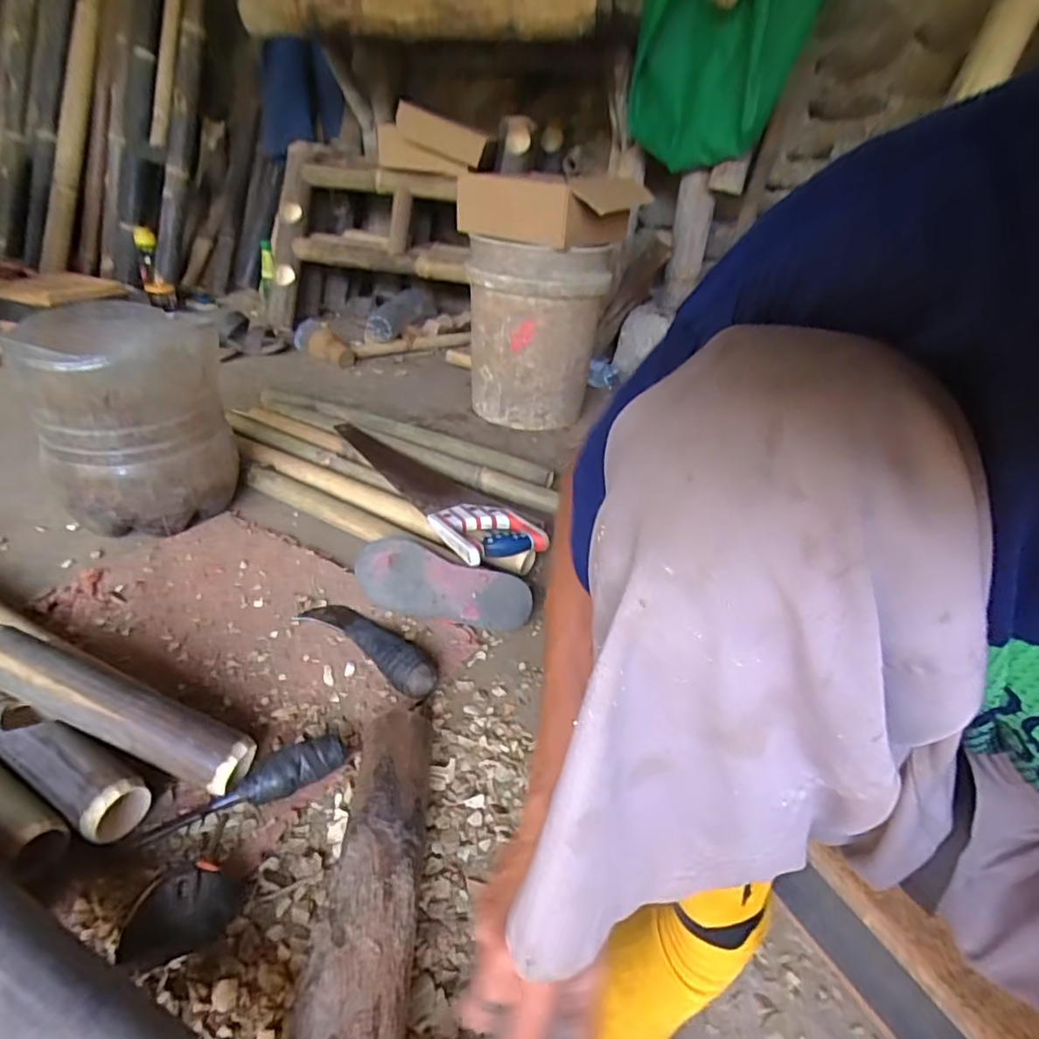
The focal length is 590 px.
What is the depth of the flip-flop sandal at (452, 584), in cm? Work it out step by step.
Edges: (356, 562), (531, 611)
Physical size ≈ 24.0 cm
Size in the image = √((531 - 356)² + (611 - 562)²) = 182 px
Depth = focal length · physical size / size in the image = 590 · 24.0 / 182 = 77.8 cm
